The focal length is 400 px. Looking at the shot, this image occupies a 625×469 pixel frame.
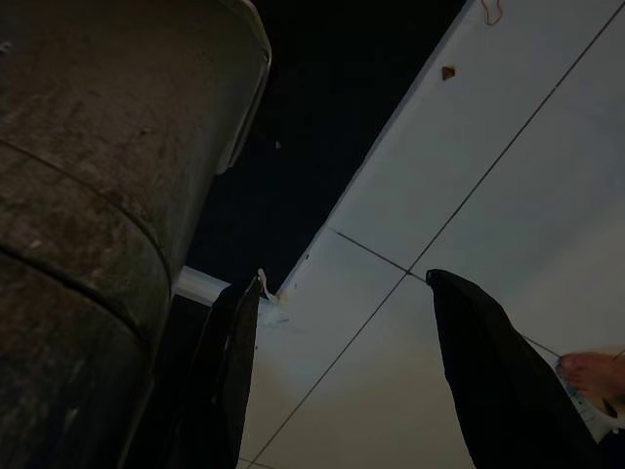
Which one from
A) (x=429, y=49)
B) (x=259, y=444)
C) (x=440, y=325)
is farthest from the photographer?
(x=259, y=444)

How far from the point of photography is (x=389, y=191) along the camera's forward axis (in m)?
0.623

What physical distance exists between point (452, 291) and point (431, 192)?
1.843ft

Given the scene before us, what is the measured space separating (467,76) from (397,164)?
0.525 ft

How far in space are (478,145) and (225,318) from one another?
0.622 meters

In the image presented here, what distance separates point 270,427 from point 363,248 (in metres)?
0.403

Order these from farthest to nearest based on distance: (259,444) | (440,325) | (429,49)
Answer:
1. (259,444)
2. (429,49)
3. (440,325)

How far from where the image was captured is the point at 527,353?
0.076 m

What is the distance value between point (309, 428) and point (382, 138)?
566 mm

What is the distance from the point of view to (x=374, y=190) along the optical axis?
621mm

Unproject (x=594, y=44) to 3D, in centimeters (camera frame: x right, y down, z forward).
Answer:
(41.8, -27.5, 58.9)

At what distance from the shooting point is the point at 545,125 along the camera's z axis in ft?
2.044

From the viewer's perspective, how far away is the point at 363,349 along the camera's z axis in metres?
0.716

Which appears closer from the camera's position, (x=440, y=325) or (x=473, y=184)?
(x=440, y=325)

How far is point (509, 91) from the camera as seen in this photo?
1.967ft

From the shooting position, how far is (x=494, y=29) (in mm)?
565

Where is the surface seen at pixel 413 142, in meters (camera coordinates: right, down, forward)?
(0.153, -0.133, 0.603)

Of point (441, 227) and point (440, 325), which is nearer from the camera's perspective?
point (440, 325)

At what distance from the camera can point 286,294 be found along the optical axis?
66.9 centimetres

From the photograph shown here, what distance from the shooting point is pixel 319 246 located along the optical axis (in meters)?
0.643

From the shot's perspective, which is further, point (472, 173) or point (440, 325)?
point (472, 173)

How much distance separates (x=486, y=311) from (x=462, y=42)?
58.6 centimetres

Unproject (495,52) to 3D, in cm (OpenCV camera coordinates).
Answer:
(26.7, -25.8, 57.6)
